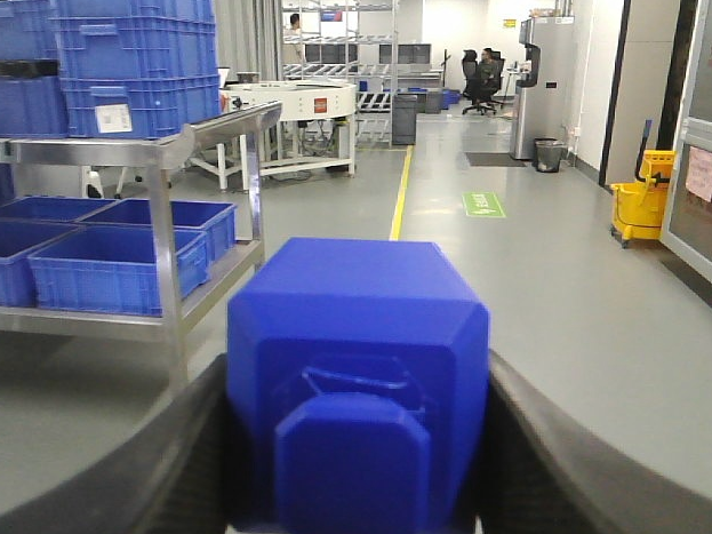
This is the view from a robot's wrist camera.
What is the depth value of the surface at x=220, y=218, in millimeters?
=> 2006 mm
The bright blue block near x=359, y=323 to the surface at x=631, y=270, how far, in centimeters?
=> 328.6 cm
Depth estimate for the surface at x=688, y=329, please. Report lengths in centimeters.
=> 239.2 cm
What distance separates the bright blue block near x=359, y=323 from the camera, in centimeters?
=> 9.3 cm
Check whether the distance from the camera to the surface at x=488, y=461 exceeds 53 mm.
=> yes
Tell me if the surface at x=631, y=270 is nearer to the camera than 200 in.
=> yes
